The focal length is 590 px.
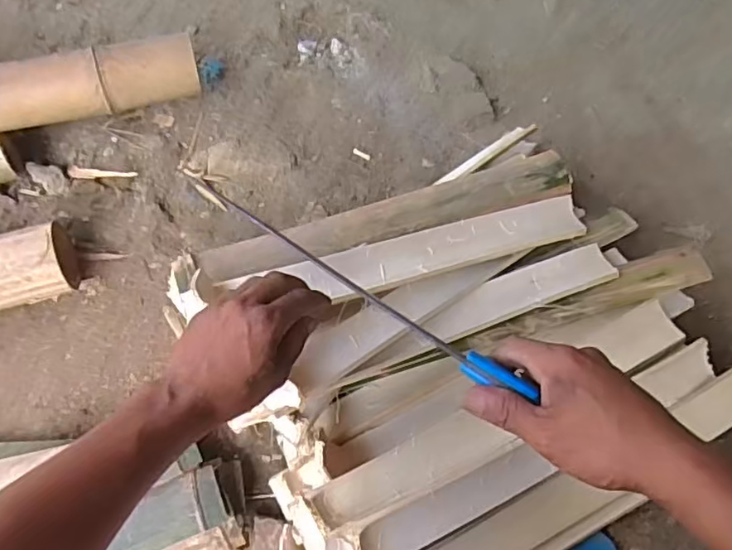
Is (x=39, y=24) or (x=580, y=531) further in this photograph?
(x=39, y=24)

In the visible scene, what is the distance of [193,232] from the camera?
774 millimetres

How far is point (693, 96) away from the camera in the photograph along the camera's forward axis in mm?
908

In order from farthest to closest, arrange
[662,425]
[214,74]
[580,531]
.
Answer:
[214,74]
[580,531]
[662,425]

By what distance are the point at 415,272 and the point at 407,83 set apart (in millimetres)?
386

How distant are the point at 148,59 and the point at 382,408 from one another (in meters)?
0.522

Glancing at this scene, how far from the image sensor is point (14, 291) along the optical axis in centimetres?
66.6

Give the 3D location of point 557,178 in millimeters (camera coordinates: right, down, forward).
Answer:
(229, -115, 704)

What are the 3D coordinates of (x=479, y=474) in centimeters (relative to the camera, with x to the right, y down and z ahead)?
(10.8, 19.0, 56.0)

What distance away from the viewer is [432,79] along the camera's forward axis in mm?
889

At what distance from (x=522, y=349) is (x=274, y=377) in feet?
0.607

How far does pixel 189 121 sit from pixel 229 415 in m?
0.560

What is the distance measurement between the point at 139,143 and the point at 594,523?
74.1 cm

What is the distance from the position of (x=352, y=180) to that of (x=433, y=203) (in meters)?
0.171

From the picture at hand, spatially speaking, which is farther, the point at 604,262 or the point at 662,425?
the point at 604,262

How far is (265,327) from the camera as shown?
0.426 metres

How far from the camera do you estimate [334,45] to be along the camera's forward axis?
92.9 cm

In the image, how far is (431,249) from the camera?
0.649 metres

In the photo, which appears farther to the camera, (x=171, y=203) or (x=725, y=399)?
(x=171, y=203)

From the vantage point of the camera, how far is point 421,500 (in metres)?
0.541

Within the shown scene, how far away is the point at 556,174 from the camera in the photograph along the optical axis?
0.703 m

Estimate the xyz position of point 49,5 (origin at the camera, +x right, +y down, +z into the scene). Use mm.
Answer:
(-530, -451, 984)

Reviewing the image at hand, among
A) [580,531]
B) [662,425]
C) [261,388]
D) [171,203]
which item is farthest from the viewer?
[171,203]
